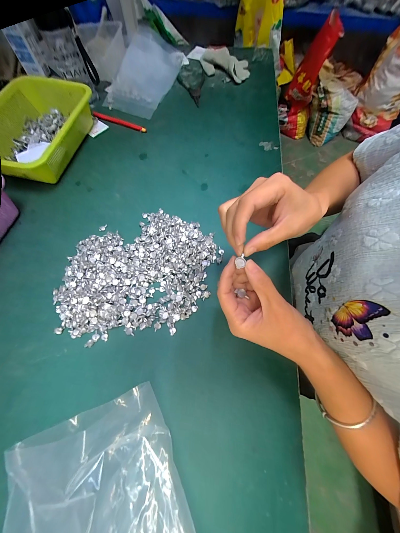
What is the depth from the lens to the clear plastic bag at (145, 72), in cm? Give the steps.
Edges: (155, 32), (110, 109)
Actual size across the line of sight ~ 26.3 cm
Apparent size = sqrt((155 - 110)**2 + (109 - 32)**2) = 89 px
Focal length ~ 190 px
Distance = focal length * actual size / apparent size = 190 * 26.3 / 89 = 56.1 cm
